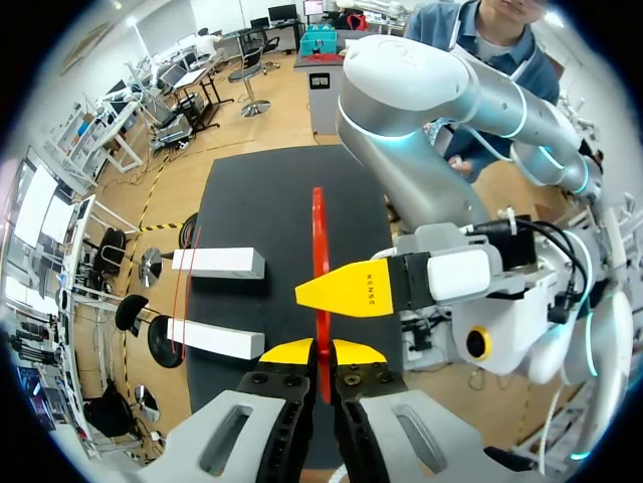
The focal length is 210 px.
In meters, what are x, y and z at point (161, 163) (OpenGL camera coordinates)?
(-2.064, 1.068, -1.904)

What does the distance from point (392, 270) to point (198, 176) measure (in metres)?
2.25

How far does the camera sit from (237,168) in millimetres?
770

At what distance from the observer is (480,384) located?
105.1cm

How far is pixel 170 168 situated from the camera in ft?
6.08

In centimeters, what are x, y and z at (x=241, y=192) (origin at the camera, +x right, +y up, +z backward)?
(-31.4, 20.8, -72.7)

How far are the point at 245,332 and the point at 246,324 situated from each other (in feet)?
0.15

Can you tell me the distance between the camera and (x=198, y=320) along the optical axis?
57.4cm

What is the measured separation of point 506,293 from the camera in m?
0.10

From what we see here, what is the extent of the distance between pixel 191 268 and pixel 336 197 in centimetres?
51.1

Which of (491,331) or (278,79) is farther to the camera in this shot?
(278,79)

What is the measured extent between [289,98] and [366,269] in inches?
111.98

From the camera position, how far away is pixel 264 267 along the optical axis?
0.63 m

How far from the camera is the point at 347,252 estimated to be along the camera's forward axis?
2.109 ft

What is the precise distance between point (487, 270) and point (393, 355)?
55.7 cm

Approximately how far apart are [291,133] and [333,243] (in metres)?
1.72

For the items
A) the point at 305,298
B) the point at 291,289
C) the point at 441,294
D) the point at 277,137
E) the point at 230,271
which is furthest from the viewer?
the point at 277,137

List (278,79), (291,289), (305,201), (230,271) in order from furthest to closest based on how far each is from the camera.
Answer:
(278,79) → (305,201) → (291,289) → (230,271)

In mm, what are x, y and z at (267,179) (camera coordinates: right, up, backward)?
(-218, 257, -741)

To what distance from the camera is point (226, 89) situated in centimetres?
242.8

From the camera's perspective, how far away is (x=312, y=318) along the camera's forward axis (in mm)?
578

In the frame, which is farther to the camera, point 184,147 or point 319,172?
point 184,147

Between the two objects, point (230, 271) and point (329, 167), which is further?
point (329, 167)
